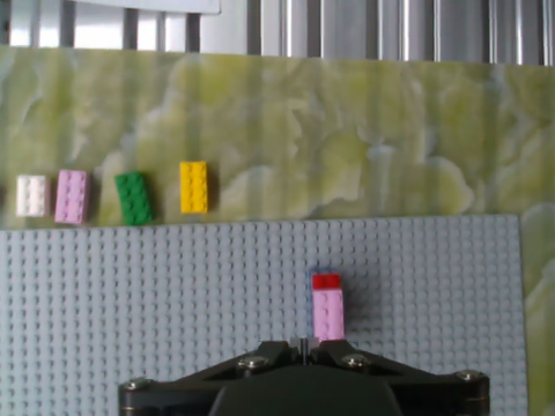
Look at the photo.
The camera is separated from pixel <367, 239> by 13.4 inches.
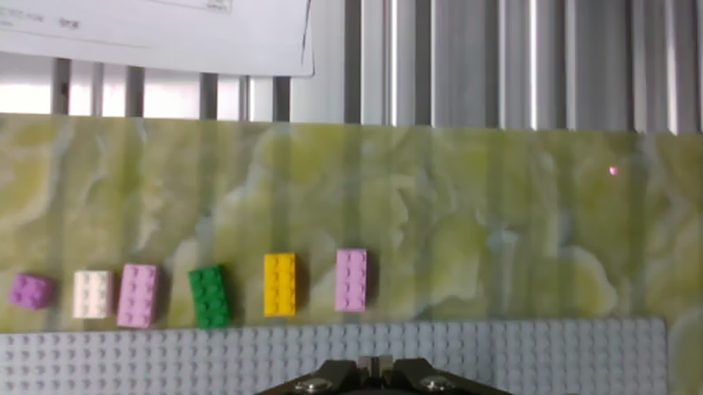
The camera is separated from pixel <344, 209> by 13.7 inches.
